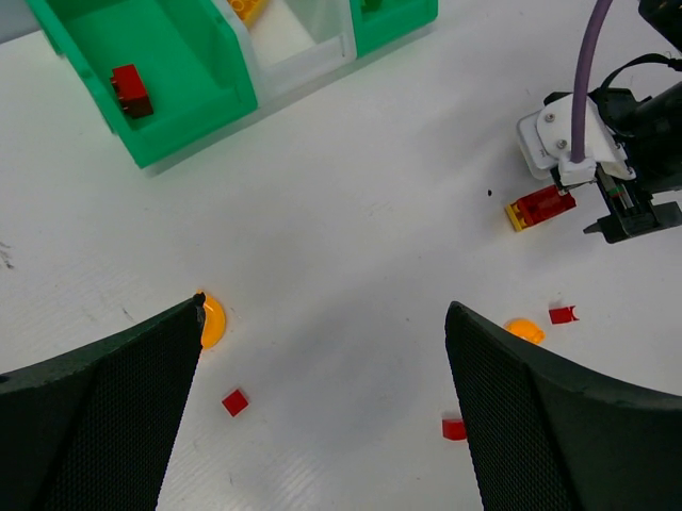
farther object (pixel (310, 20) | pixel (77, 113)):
pixel (310, 20)
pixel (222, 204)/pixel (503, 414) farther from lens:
pixel (222, 204)
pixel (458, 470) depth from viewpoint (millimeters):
384
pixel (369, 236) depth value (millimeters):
415
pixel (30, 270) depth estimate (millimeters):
332
